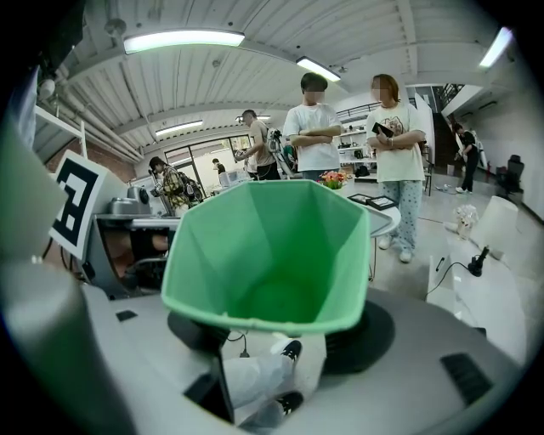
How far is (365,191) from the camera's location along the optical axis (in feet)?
8.003

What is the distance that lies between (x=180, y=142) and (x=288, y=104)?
3.809 meters

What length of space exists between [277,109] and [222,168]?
8.084 ft

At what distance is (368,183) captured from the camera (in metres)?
2.882

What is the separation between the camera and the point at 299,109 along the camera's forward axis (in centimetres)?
89.8

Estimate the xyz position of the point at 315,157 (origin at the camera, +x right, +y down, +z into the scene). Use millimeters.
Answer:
(330, -478, 966)

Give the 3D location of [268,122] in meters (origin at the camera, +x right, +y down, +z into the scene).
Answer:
(-0.258, -3.428, 4.093)

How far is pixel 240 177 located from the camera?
95.77 inches

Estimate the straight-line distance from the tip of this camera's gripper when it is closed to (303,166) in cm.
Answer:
109.1

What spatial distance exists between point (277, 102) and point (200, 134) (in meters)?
2.797

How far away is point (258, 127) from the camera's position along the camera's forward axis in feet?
4.657

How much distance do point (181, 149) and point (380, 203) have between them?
5348 millimetres

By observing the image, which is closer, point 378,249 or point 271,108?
point 378,249

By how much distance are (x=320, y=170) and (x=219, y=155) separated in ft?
14.152

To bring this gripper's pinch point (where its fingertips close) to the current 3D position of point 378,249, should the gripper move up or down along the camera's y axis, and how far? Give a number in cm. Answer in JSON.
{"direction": "down", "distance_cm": 27.4}

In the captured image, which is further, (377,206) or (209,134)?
(209,134)

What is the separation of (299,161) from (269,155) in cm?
65.2

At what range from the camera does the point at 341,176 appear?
0.669m

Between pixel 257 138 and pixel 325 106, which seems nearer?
pixel 325 106

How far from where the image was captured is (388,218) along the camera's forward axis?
43.3cm

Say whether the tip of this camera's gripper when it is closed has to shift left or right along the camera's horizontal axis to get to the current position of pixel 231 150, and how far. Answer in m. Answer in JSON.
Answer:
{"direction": "left", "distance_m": 1.594}

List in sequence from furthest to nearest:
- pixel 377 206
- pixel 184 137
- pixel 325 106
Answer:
1. pixel 184 137
2. pixel 325 106
3. pixel 377 206

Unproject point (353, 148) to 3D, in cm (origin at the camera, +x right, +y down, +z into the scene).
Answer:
(206.5, -180.5, 286.6)

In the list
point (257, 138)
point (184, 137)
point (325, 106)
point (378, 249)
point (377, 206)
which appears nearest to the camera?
point (377, 206)

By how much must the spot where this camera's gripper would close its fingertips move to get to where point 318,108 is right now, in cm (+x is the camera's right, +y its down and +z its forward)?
(36.7, -95.7, 75.1)

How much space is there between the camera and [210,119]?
307.6cm
